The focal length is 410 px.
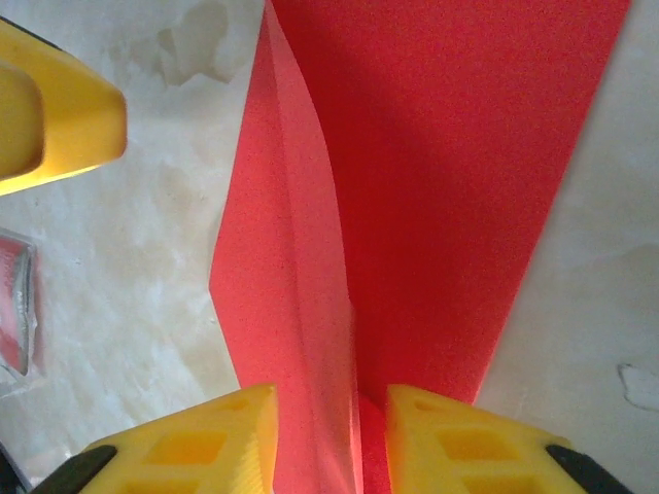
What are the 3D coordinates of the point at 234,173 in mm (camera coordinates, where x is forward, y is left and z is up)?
(133, 31, 26)

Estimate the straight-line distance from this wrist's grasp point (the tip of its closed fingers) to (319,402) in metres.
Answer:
0.028

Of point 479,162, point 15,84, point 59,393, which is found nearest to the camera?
point 15,84

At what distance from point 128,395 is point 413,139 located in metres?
0.173

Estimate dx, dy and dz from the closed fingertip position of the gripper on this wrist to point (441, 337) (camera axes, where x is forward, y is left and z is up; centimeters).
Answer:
(0.4, -2.6, 1.5)

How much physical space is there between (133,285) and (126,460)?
130 millimetres

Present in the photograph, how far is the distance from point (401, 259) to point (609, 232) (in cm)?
4.4

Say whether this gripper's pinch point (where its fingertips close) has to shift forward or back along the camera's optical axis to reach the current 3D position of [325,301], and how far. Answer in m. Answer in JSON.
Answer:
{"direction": "forward", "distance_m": 0.022}

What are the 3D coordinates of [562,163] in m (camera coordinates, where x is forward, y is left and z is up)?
(0.079, -0.046, 0.017)

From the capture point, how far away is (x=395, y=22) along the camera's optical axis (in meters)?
0.097

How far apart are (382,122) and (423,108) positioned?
0.011 m

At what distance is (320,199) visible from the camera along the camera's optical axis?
11.4cm

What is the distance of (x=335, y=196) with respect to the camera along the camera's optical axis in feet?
0.365

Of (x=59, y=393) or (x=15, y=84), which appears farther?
(x=59, y=393)

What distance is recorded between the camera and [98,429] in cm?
20.9

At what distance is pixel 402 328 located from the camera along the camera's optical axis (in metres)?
0.103

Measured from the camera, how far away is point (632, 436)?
0.251 ft

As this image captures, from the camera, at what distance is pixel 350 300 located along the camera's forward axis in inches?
4.36

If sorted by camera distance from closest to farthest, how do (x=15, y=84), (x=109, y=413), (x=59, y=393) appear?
(x=15, y=84)
(x=109, y=413)
(x=59, y=393)

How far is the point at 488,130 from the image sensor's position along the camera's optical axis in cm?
8.7

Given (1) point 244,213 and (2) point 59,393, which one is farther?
(2) point 59,393

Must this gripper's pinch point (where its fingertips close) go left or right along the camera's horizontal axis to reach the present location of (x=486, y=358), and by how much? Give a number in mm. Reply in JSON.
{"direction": "right", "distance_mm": 35}

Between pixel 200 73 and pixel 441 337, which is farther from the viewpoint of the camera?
pixel 200 73

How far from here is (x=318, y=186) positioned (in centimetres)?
11.4

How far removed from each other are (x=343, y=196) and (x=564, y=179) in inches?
2.07

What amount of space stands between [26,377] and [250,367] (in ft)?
0.728

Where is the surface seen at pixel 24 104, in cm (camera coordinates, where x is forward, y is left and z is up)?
(6.2, 4.7, 2.3)
